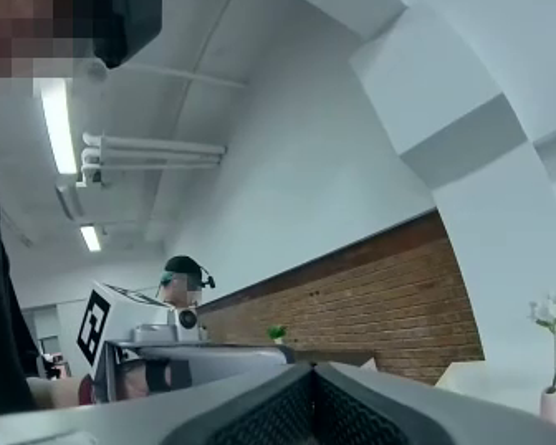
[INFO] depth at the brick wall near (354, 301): 4.9 ft
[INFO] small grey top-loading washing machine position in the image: not visible
